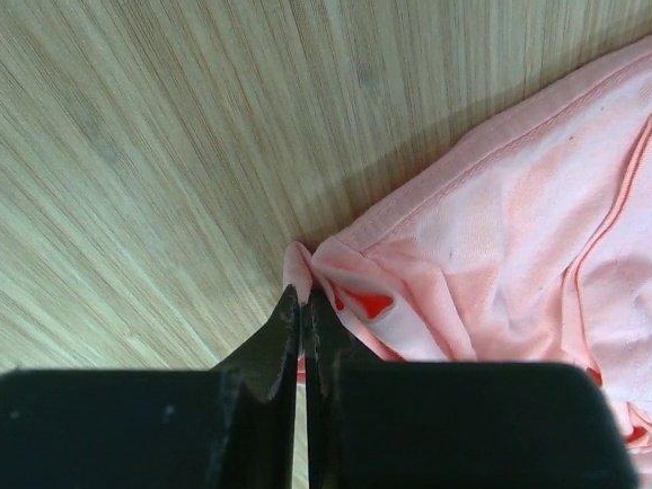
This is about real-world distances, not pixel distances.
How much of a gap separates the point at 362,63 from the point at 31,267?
110 millimetres

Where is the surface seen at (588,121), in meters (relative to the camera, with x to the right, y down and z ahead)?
(0.078, -0.037, 0.133)

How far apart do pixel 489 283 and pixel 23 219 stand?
15.5 centimetres

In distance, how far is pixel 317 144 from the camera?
124mm

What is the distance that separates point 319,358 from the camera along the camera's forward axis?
0.287ft

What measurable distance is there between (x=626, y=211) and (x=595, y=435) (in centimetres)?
16.2

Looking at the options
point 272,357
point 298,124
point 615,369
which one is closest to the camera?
point 272,357

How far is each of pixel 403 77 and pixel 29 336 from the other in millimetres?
143

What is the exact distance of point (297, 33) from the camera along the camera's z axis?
0.340ft

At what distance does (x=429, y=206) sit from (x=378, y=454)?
0.12 m

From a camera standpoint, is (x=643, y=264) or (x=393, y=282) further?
(x=643, y=264)

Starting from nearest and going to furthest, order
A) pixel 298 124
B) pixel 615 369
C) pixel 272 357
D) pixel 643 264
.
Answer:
pixel 272 357, pixel 298 124, pixel 643 264, pixel 615 369

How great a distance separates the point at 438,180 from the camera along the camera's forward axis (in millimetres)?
134

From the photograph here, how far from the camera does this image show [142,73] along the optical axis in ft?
0.33

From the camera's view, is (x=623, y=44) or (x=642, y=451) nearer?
(x=623, y=44)

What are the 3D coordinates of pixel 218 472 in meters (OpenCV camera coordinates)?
(-0.007, 0.016, 0.030)

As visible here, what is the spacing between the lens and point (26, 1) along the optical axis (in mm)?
87

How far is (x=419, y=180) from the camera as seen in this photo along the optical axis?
13.5cm

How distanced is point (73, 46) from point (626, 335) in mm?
231

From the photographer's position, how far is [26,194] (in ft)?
0.37

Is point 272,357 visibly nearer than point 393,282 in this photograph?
Yes

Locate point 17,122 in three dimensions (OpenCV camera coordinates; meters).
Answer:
(-0.072, -0.029, 0.101)

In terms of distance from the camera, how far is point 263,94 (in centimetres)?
11.1
